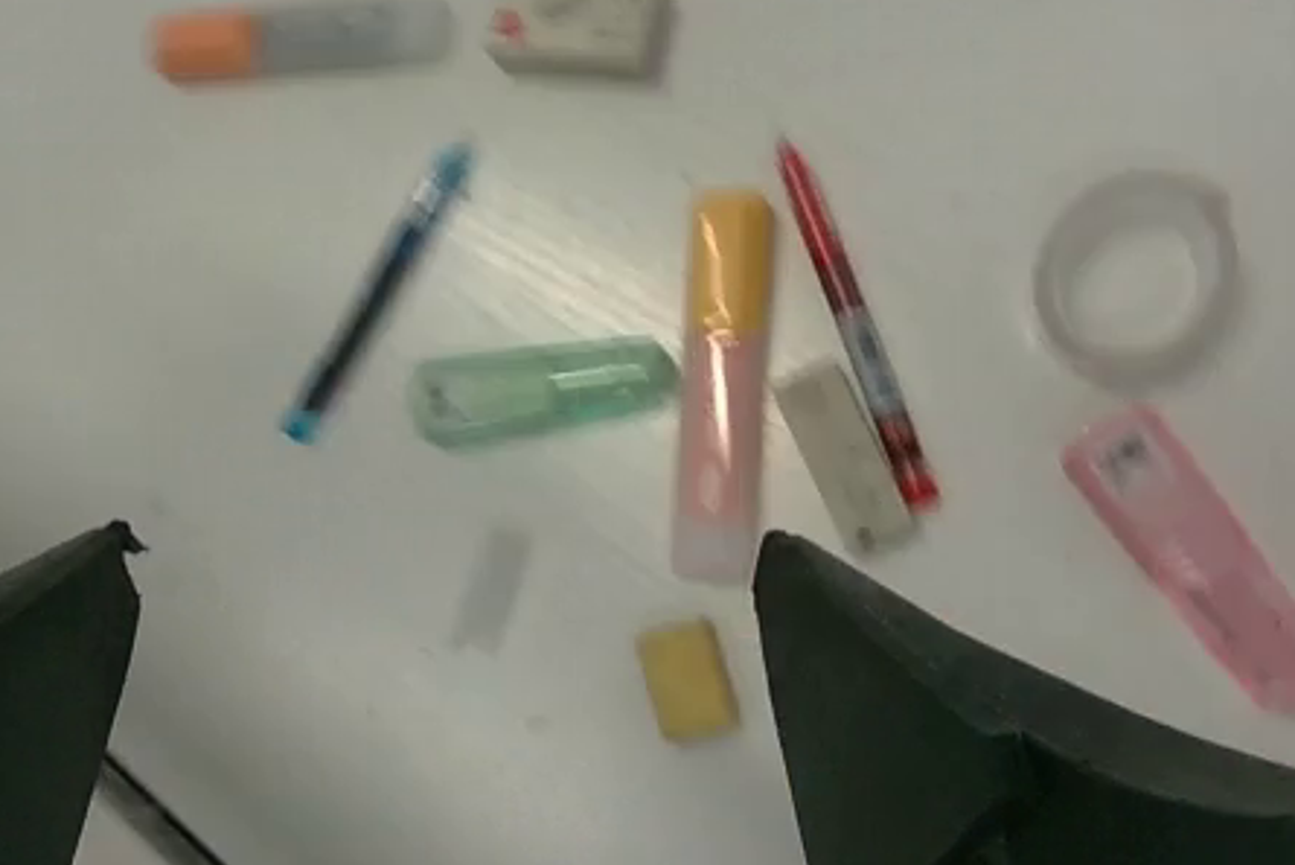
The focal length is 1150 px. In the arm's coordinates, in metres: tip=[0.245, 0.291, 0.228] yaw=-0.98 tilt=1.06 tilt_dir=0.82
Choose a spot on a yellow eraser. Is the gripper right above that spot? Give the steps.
Yellow eraser: at (682, 662)
Spot straight below the gripper: (725, 573)
Offset right in the image: about -0.012 m
Offset up in the image: about -0.025 m
Image right, in the arm's axes = (cos(yaw), sin(yaw)) = (cos(-0.98), sin(-0.98)) = (0.557, -0.830)
Image up, in the arm's axes = (-sin(yaw), cos(yaw)) = (0.830, 0.557)
Move = offset right * image right + offset up * image up = -0.012 * (0.557, -0.830) + (-0.025) * (0.830, 0.557) = (-0.027, -0.004) m
Target = tip + move = (0.245, 0.291) + (-0.027, -0.004) = (0.218, 0.287) m
Distance to move = sqrt((-0.027)^2 + (-0.004)^2) = 0.027 m
Lined up (within 0.02 m)? 0.027 >= 0.02, so no
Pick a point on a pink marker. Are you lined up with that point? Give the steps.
Pink marker: at (1130, 464)
Spot straight below the gripper: (725, 573)
Offset right in the image: about 0.109 m
Offset up in the image: about 0.028 m
Image right, in the arm's axes = (cos(yaw), sin(yaw)) = (cos(-0.98), sin(-0.98)) = (0.557, -0.830)
Image up, in the arm's axes = (-sin(yaw), cos(yaw)) = (0.830, 0.557)
Move = offset right * image right + offset up * image up = 0.109 * (0.557, -0.830) + 0.028 * (0.830, 0.557) = (0.084, -0.075) m
Target = tip + move = (0.245, 0.291) + (0.084, -0.075) = (0.329, 0.216) m
Distance to move = sqrt(0.084^2 + (-0.075)^2) = 0.113 m
Lined up (within 0.02 m)? 0.113 >= 0.02, so no
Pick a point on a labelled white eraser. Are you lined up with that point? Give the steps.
Labelled white eraser: at (560, 16)
Spot straight below the gripper: (725, 573)
Offset right in the image: about -0.046 m
Offset up in the image: about 0.179 m
Image right, in the arm's axes = (cos(yaw), sin(yaw)) = (cos(-0.98), sin(-0.98)) = (0.557, -0.830)
Image up, in the arm's axes = (-sin(yaw), cos(yaw)) = (0.830, 0.557)
Move = offset right * image right + offset up * image up = -0.046 * (0.557, -0.830) + 0.179 * (0.830, 0.557) = (0.123, 0.138) m
Target = tip + move = (0.245, 0.291) + (0.123, 0.138) = (0.368, 0.429) m
Distance to move = sqrt(0.123^2 + 0.138^2) = 0.185 m
Lined up (within 0.02 m)? 0.185 >= 0.02, so no
